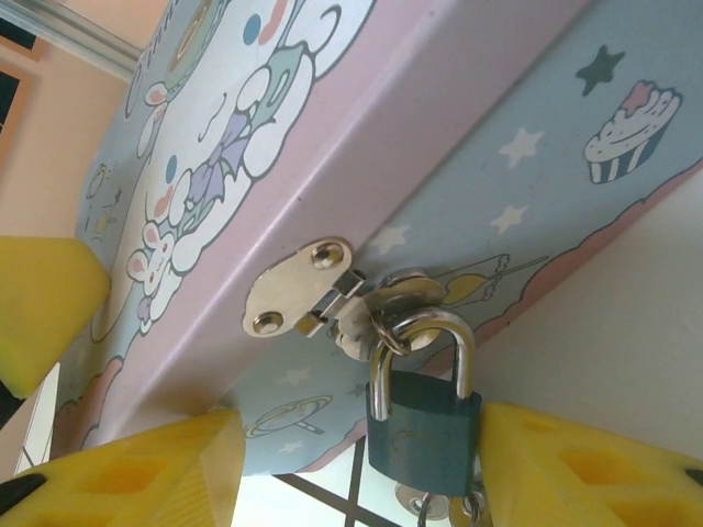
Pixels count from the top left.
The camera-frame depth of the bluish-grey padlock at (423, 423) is nine centimetres.
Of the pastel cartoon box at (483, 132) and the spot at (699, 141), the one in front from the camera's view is the pastel cartoon box at (483, 132).
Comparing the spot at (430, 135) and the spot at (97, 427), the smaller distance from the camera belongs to the spot at (430, 135).
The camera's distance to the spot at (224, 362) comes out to eight centimetres.
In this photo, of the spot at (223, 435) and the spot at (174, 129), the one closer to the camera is the spot at (223, 435).
